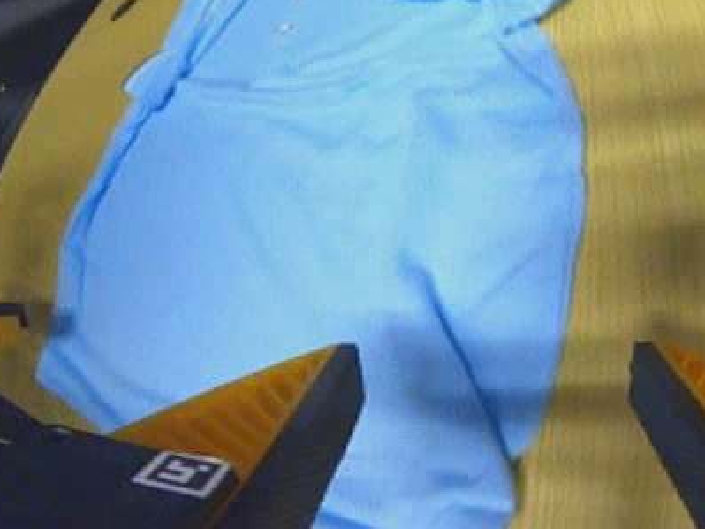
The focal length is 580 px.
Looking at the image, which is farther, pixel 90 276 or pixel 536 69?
pixel 90 276

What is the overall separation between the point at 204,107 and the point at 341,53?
134 millimetres

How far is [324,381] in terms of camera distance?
0.144 meters

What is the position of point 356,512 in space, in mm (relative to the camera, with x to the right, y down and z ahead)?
(-5, 131, 241)

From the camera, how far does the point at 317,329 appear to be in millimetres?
293

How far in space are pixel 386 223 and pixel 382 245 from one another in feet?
0.043

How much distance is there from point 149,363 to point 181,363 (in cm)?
3.2

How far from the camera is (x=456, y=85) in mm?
292

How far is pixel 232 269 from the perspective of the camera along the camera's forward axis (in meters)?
0.348

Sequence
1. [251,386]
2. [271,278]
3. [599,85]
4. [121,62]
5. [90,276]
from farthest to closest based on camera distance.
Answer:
[121,62] > [90,276] > [271,278] > [599,85] > [251,386]

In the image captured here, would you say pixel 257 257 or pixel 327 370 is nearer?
pixel 327 370

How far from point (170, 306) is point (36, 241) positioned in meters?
0.279

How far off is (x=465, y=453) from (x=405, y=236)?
123 mm

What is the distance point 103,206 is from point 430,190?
1.042 feet

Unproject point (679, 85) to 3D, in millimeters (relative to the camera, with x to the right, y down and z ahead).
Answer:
(156, -93, 223)

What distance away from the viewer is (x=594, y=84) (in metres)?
0.249

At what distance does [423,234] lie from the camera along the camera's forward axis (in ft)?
0.903

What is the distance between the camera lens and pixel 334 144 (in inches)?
13.09

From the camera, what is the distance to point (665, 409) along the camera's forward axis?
11.7cm

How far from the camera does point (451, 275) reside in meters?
0.260

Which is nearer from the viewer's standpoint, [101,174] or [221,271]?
[221,271]

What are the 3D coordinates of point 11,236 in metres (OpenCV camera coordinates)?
(-0.412, -0.008, 0.592)

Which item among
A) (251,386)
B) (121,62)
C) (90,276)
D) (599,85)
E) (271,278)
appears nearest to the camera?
(251,386)
